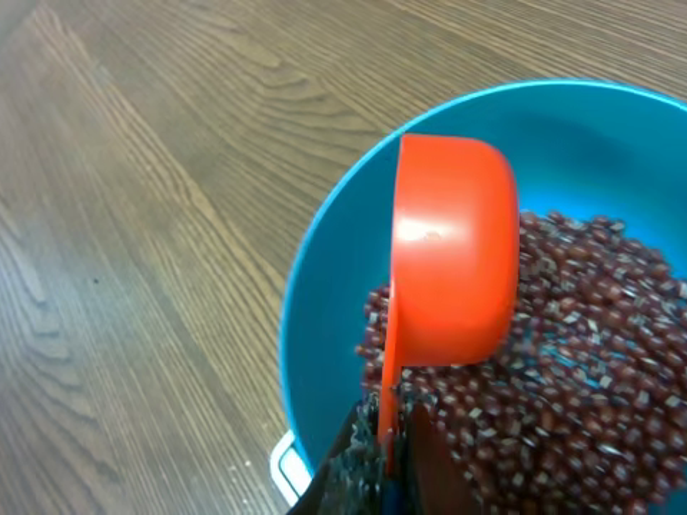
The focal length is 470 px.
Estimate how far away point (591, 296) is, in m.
0.184
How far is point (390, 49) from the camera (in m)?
0.349
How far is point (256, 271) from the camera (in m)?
0.317
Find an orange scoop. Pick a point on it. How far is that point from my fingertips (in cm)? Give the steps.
Where the fingertips would meet: pixel (400, 426), depth ≈ 9.5 cm
Orange scoop: pixel (448, 258), depth ≈ 10.1 cm
Forward = object depth - fingertip depth = 10.1 - 9.5 = 0.6 cm
Right of the fingertips ≈ 1.0 cm
Down from the fingertips ≈ -3.4 cm
Total distance = √(forward² + right² + down²) = √(0.6² + 1.0² + (-3.4)²) = 3.6 cm
